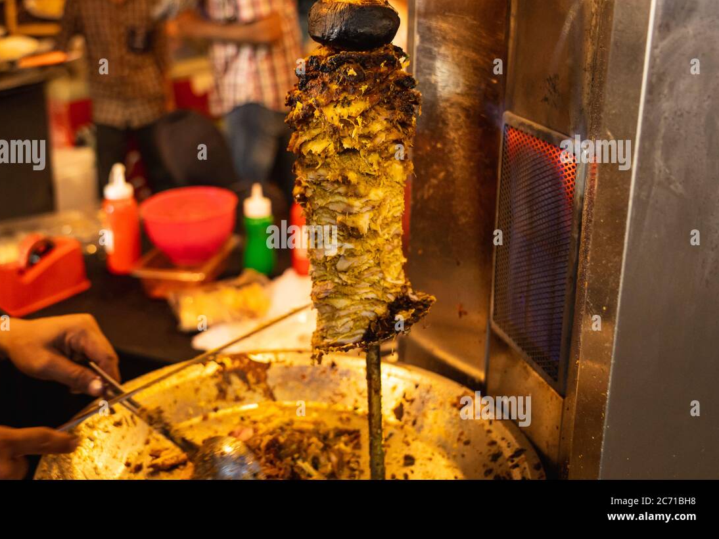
By what amount is the green squeeze bottle near x=258, y=231 deeper than the red glowing heating element near x=535, y=245?
[A] 0.24 m
[B] 0.41 m
[C] 0.67 m
[D] 1.11 m
Answer:
[C] 0.67 m
By what amount is the red squeeze bottle near x=121, y=223 deeper than the point at x=476, y=148?
[A] 1.24 m
[B] 0.61 m
Answer:
[B] 0.61 m
By what amount is the red plastic bowl near x=190, y=221 deeper than the point at x=391, y=261?
[A] 1.24 m
[B] 0.68 m
Answer:
[B] 0.68 m
By what amount is the point at x=459, y=288 deeper than the point at x=696, y=135?
[A] 0.09 m
[B] 0.05 m
[C] 0.29 m
[D] 0.16 m
Answer:
[C] 0.29 m
Please give distance of the red squeeze bottle near x=121, y=223 from the red glowing heating element near x=535, y=245.
[A] 0.44 m
[B] 0.92 m
[C] 0.64 m
Answer:
[B] 0.92 m
Kindly provide the distance between the green squeeze bottle near x=258, y=231 and the red plastic bowl near x=190, y=221.
[A] 0.03 m
[B] 0.05 m
[C] 0.08 m
[D] 0.12 m
Answer:
[D] 0.12 m
Calculate the distance from the point at x=696, y=135 to the point at x=459, y=288.
[A] 0.77 m
[B] 0.40 m
Answer:
[B] 0.40 m
